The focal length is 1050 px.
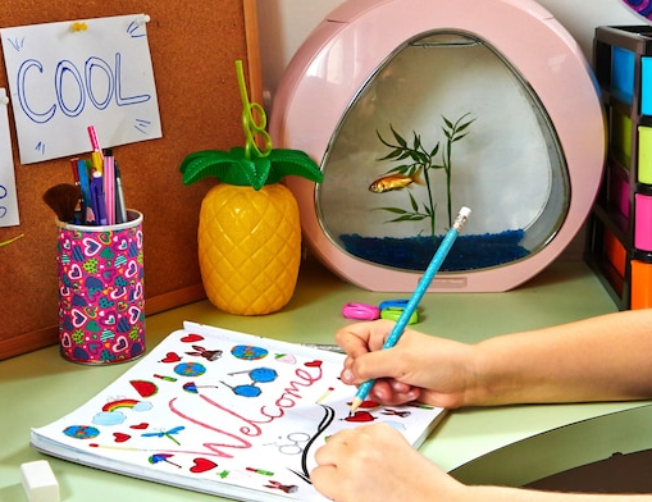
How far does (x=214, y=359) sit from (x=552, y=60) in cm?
46

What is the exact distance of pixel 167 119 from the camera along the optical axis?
1027 mm

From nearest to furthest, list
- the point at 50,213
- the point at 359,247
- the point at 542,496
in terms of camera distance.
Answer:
the point at 542,496 < the point at 50,213 < the point at 359,247

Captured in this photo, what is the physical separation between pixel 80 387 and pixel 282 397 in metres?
0.17

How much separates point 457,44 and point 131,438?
567 millimetres

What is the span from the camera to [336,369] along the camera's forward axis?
856 mm

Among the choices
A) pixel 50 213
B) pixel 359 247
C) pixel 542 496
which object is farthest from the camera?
pixel 359 247

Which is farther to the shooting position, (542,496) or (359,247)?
(359,247)

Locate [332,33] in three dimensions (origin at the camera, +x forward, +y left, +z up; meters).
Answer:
(1.05, -0.01, 0.22)

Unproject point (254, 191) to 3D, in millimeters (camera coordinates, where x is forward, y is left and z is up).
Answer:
(1001, 68, 57)

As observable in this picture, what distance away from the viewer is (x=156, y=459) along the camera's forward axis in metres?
0.69

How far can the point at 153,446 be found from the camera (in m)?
0.71

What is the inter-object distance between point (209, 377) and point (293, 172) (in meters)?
0.26

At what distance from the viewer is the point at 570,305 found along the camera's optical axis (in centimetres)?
105

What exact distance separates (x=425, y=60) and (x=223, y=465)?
1.85 feet

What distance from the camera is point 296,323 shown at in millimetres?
1003

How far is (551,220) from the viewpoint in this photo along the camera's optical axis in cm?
110

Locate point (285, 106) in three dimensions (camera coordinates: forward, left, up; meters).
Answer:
(1.07, 0.04, 0.15)

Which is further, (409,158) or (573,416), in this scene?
(409,158)

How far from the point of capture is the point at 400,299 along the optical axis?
3.47ft

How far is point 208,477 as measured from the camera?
0.67 metres

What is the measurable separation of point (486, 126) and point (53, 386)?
53 centimetres

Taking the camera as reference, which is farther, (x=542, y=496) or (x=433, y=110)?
(x=433, y=110)
